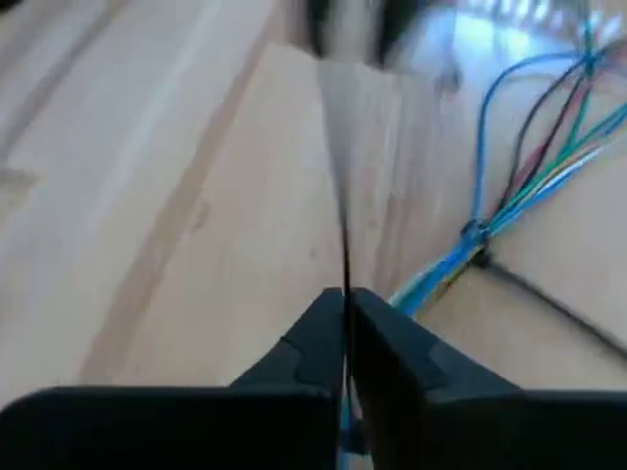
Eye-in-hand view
which farther the surface at (120, 120) vs the surface at (259, 31) ... The surface at (259, 31)
distance from camera to the surface at (329, 236) ... 21 cm
camera depth of the surface at (199, 64) ... 28 cm
the surface at (225, 270) camera range ... 20 cm
the surface at (220, 197) depth (from camera) ... 22 cm
